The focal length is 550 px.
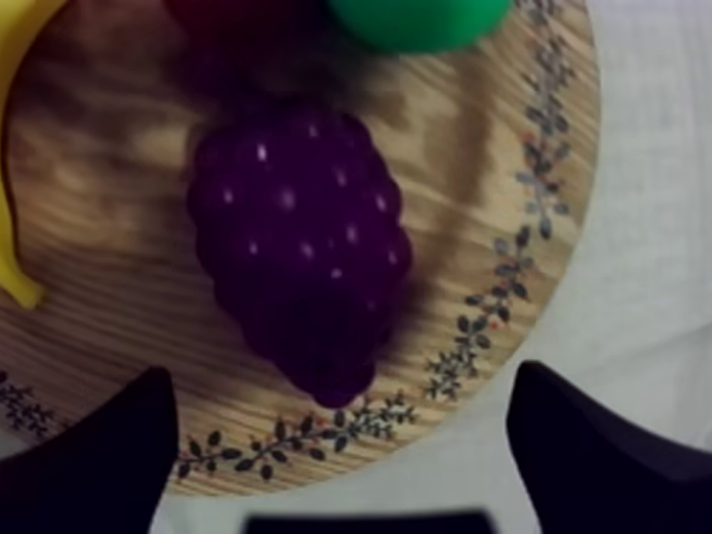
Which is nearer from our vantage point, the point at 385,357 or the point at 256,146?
the point at 256,146

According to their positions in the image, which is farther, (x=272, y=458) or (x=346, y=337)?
(x=272, y=458)

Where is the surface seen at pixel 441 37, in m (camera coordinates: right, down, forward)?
(0.026, -0.070, 0.156)

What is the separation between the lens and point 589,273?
0.239m

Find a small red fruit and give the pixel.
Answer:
(239, 13)

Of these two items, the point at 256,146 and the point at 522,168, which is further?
the point at 522,168

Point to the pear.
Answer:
(415, 17)

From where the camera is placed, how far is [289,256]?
162mm

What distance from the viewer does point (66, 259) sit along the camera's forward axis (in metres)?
0.199

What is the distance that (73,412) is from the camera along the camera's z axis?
211 mm

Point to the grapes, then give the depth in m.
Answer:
(301, 242), 0.161 m

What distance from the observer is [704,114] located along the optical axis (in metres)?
0.228

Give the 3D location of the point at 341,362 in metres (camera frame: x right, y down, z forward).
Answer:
(-0.005, 0.033, 0.186)

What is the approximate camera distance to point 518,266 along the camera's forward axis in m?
0.220

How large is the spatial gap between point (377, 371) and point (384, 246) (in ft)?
0.251

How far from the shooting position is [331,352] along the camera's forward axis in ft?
0.595

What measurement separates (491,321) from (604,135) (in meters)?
0.098

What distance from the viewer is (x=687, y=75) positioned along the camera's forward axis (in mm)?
221

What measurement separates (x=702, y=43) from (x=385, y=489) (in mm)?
275

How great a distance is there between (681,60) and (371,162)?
177mm
